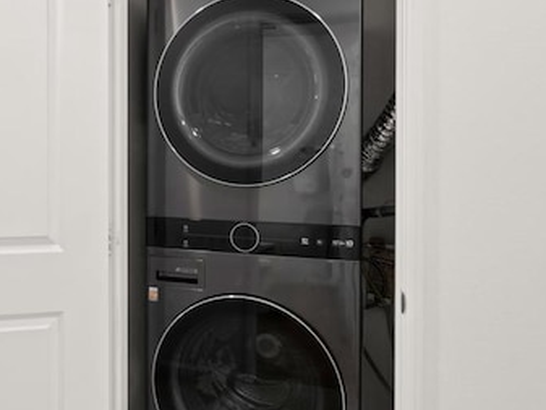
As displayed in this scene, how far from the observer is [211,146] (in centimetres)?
170

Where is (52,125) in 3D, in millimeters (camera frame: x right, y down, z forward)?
(-646, -232, 1443)

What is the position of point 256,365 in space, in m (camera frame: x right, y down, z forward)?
(-0.06, 0.52, 1.77)

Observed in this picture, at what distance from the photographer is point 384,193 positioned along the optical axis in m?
2.64

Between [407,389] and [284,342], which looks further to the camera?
[284,342]

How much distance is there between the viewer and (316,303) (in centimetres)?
167

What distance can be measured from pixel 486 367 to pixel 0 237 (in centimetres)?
131

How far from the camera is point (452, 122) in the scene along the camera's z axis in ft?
4.50

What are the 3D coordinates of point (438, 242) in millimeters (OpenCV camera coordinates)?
(395, 86, 1405)

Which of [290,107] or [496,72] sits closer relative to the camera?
[496,72]

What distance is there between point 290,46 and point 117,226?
78cm

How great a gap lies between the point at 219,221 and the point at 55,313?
578 millimetres

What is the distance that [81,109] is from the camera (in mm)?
1469

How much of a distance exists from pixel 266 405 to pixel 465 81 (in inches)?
45.2

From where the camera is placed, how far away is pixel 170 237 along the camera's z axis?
5.73ft

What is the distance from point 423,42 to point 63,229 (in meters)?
1.09

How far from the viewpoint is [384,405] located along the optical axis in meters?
2.64

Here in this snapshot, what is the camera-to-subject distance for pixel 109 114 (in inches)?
59.6

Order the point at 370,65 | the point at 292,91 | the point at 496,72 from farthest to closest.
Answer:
the point at 370,65 → the point at 292,91 → the point at 496,72

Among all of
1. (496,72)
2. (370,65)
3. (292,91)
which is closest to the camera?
(496,72)

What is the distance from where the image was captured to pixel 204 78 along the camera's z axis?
5.56 ft

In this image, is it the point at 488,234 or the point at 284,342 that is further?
the point at 284,342

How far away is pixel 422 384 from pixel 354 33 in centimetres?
97
